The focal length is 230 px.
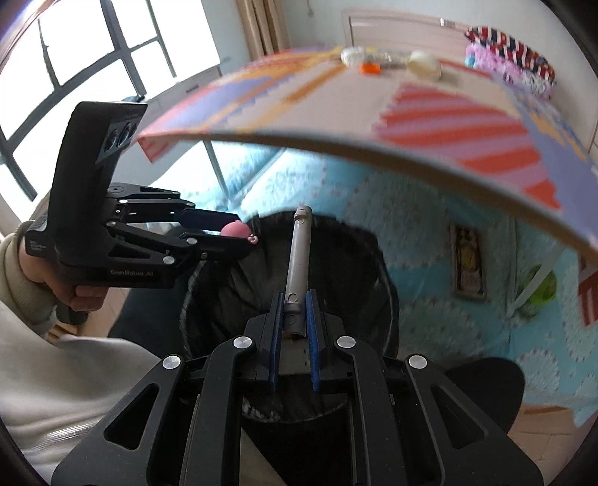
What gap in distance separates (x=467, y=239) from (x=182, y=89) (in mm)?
1745

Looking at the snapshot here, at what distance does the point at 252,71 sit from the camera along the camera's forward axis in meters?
0.392

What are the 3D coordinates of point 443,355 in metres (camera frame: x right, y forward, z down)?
(0.230, 0.281, 0.177)

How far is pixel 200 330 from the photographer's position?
24.5cm

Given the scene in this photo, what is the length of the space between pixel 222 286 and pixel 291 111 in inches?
9.08

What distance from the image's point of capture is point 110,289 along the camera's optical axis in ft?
3.436

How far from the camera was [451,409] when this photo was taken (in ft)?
0.145

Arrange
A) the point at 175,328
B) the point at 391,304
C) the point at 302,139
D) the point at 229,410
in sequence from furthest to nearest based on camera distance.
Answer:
the point at 175,328
the point at 391,304
the point at 302,139
the point at 229,410

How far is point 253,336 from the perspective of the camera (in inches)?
3.34

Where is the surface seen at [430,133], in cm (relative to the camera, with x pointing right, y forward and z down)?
(11.0, 15.2, -9.2)

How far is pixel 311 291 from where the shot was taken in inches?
4.66

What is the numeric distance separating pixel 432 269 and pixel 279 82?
40.2 cm

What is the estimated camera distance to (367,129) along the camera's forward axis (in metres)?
0.165

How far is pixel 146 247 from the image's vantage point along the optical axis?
12.1 centimetres

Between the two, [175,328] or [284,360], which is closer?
[284,360]

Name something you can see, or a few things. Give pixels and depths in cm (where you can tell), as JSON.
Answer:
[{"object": "pale cup", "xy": [425, 61]}, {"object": "grey metal tube", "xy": [299, 262], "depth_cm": 14.0}]

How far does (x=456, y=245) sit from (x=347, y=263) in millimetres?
257
